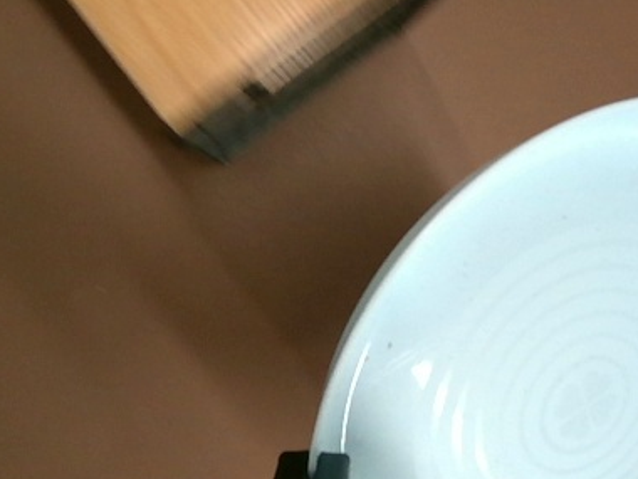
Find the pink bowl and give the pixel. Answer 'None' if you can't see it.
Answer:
None
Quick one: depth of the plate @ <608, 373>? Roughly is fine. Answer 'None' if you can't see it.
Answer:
around 0.19 m
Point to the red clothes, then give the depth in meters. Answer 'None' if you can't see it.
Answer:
None
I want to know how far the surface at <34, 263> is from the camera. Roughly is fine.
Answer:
around 0.42 m
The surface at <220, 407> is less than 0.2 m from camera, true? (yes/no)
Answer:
no
